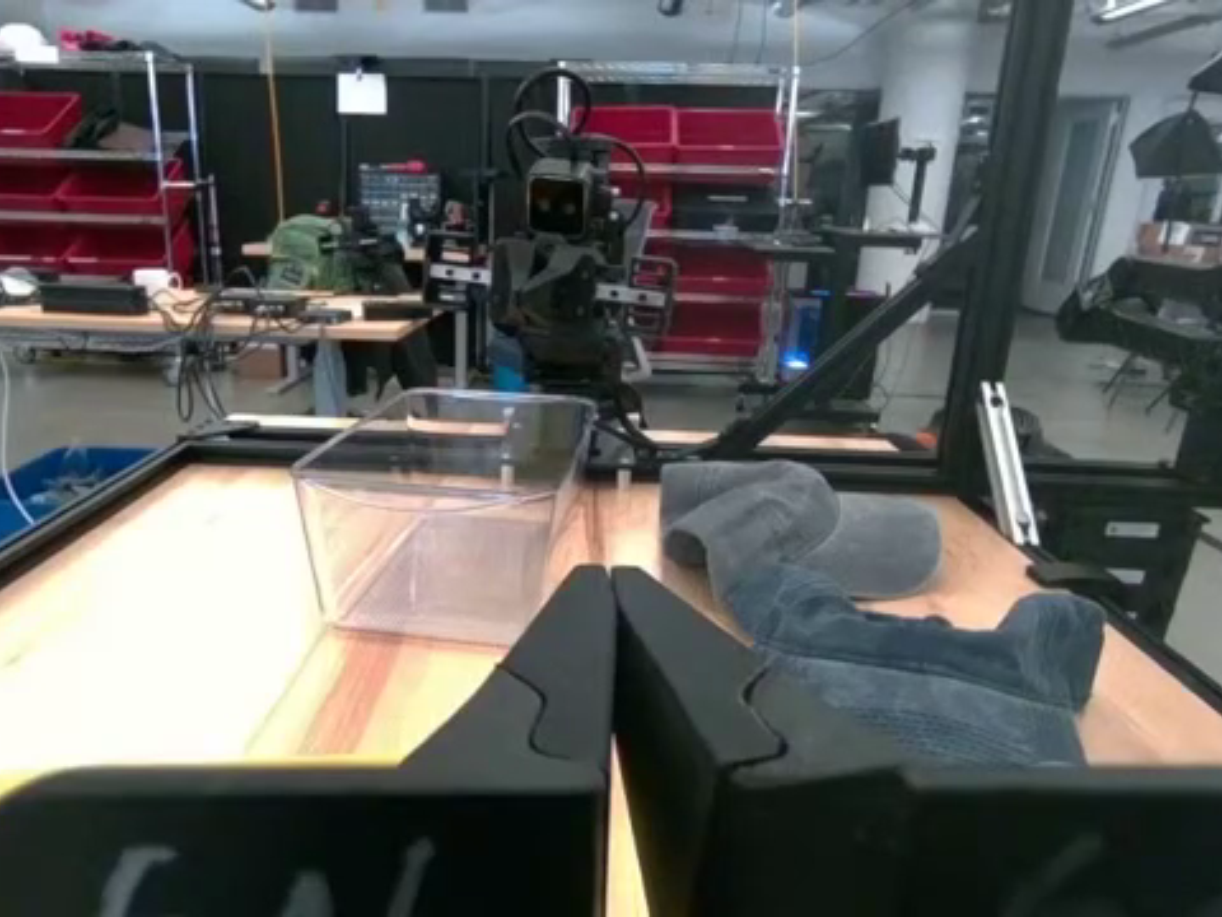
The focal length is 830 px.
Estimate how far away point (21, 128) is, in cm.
456.9
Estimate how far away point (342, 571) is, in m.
0.486
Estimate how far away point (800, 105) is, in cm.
409.1
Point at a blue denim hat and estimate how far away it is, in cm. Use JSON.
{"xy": [973, 696], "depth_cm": 36.0}
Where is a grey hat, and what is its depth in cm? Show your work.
Location: (752, 513)
Opposite edges: (662, 526), (937, 531)
Apparent span = √((937 - 662)² + (531 - 526)²) = 275 px
Physical span ≈ 20.0 cm
Distance from the camera = focal length · physical span / apparent span = 830 · 20.0 / 275 = 60.4 cm
